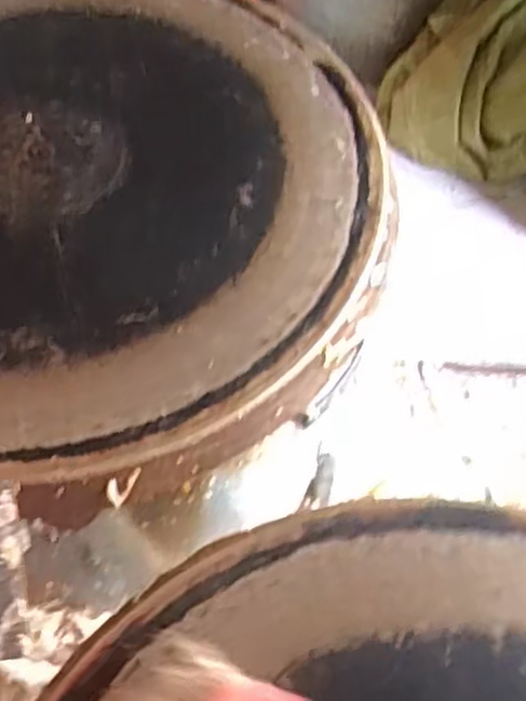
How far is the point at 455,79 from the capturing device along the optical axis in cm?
139.1

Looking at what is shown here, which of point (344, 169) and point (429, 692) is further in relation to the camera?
point (344, 169)

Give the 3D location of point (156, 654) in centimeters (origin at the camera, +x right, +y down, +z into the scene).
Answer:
(-6.4, 18.2, 46.2)

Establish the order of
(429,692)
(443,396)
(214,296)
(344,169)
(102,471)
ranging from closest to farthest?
(429,692), (102,471), (214,296), (344,169), (443,396)

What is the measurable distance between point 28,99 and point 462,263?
0.842 metres

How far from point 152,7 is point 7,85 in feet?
0.530

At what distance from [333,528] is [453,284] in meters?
0.885

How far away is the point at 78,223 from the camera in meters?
0.636

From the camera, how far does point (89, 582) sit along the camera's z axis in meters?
0.829

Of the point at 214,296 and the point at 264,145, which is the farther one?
the point at 264,145

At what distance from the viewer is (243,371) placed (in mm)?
577

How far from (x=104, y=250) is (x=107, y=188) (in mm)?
59

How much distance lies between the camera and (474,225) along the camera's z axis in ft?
4.514

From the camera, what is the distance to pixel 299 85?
71.7cm

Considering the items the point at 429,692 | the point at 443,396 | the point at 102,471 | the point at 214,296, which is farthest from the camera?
the point at 443,396

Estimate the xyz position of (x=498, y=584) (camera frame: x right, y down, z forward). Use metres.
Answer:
(0.148, 0.148, 0.494)

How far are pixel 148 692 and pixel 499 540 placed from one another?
242 millimetres

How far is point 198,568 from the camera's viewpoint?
506mm

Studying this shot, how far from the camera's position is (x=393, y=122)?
145.1 centimetres

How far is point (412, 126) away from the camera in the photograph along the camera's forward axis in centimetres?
141.5

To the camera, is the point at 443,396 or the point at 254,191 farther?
the point at 443,396

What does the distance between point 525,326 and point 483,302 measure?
0.079m

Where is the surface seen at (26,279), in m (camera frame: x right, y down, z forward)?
(-0.186, -0.056, 0.613)
